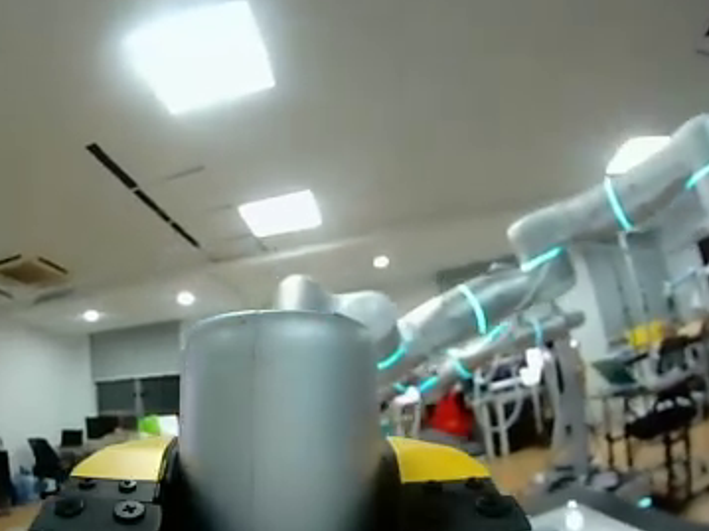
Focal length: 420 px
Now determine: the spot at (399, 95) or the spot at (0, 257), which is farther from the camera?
spot at (0, 257)
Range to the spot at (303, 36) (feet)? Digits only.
6.0
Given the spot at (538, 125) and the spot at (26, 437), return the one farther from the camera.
spot at (26, 437)
